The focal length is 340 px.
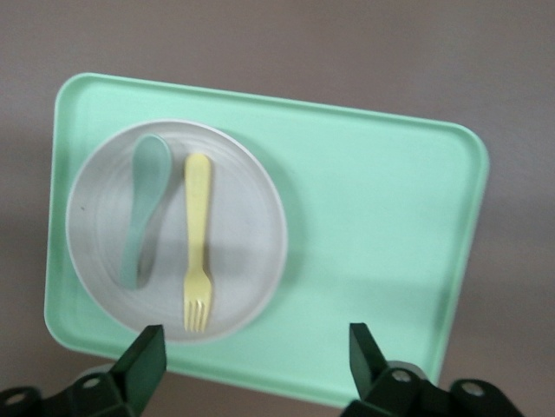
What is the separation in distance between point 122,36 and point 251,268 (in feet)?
0.782

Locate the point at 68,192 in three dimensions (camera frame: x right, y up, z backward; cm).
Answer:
(-20.0, 1.7, -31.6)

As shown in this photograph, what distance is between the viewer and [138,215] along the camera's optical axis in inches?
11.71

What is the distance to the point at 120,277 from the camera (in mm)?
311

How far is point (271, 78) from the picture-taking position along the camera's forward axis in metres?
0.290

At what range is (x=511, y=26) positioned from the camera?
0.267 m

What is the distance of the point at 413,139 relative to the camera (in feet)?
0.924

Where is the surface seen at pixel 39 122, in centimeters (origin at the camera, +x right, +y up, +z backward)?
(-22.8, 8.3, -31.6)

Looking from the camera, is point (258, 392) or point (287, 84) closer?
point (287, 84)

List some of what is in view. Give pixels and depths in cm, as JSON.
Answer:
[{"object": "spoon", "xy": [146, 200], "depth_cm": 29.7}, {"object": "plate", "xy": [247, 218], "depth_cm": 30.2}, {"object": "fork", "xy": [198, 252], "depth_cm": 30.5}, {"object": "tray", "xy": [373, 244], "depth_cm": 29.6}]

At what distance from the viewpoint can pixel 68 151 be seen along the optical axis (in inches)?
12.20

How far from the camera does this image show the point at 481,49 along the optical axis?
0.271 m

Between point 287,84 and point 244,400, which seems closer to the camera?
point 287,84

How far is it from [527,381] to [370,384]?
0.282 metres

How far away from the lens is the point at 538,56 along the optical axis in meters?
0.268

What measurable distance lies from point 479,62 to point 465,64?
11 mm

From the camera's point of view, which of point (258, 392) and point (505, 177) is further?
point (258, 392)

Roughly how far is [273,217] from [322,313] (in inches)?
3.89
